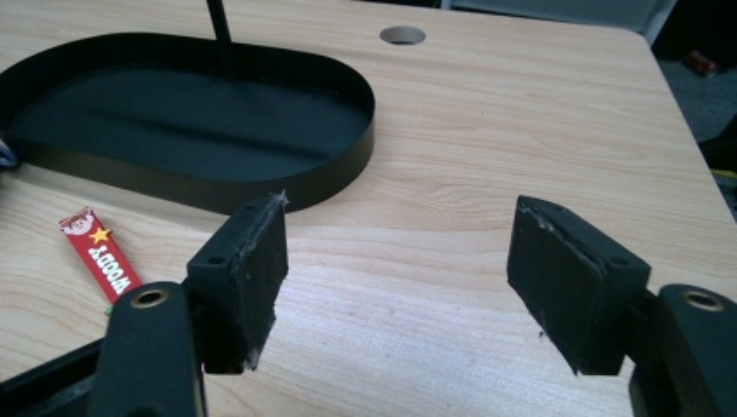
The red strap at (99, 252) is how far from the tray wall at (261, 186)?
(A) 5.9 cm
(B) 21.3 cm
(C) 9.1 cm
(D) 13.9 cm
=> C
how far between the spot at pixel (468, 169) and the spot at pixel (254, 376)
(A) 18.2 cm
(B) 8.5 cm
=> A
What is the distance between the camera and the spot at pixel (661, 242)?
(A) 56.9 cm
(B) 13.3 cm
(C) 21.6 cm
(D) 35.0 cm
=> C
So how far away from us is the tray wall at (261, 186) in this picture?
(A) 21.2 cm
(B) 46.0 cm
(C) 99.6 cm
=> A
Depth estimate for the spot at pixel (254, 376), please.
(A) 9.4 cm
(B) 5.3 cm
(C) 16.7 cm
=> C
